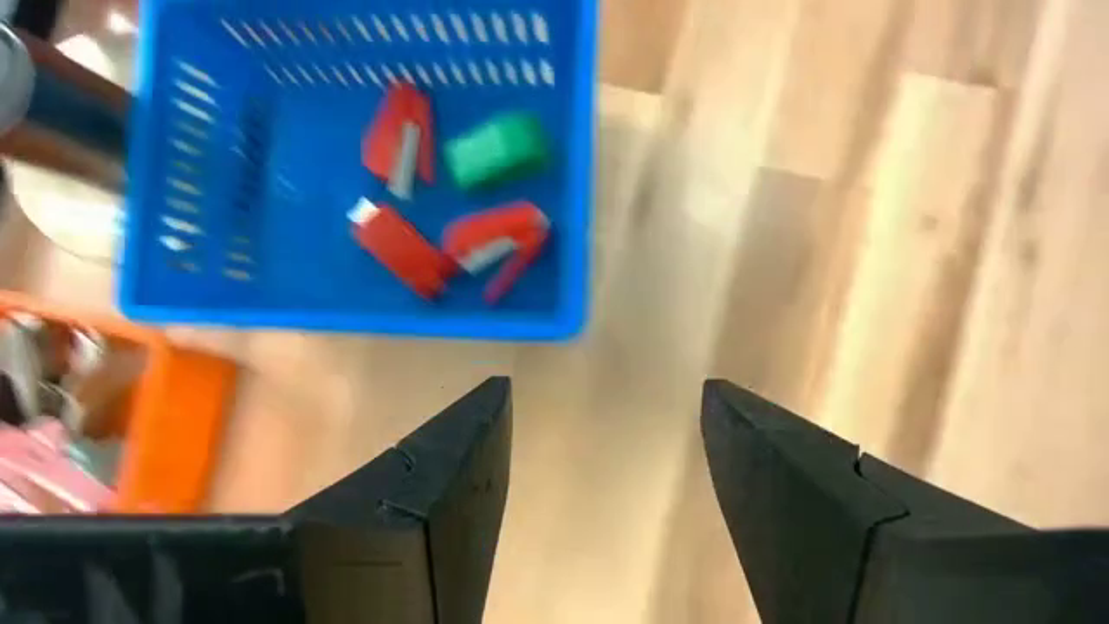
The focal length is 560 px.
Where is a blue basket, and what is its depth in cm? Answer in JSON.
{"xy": [267, 71], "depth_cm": 22.4}
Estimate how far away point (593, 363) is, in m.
0.221
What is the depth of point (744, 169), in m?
0.221
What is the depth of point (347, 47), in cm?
20.7
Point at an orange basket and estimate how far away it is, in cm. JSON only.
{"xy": [167, 418], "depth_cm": 19.4}
